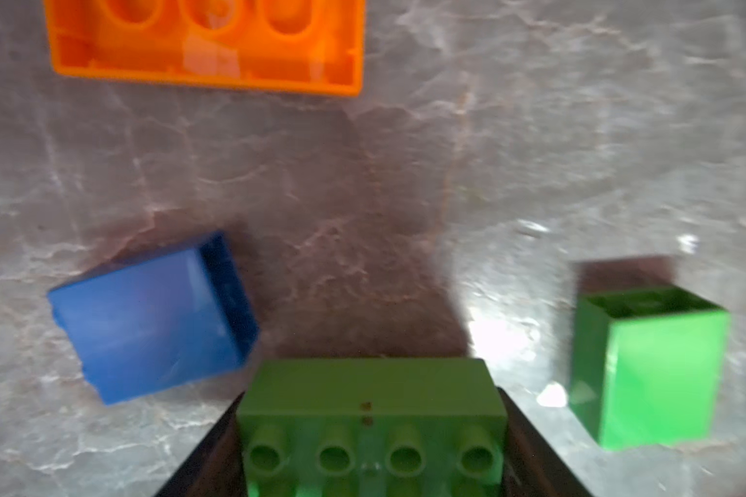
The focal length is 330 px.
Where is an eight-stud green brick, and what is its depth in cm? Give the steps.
Location: (364, 435)
Endpoints: (241, 437), (504, 437)
Size in the image = 504 - 241 = 263 px
Actual size ≈ 6.3 cm
Depth = focal length * actual size / size in the image = 330 * 6.3 / 263 = 7.9 cm
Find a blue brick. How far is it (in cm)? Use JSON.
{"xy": [156, 319], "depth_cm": 8.1}
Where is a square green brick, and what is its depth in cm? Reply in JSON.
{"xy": [651, 335], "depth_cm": 8.7}
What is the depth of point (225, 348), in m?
0.083
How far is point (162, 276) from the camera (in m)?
0.078
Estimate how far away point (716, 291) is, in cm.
10.2
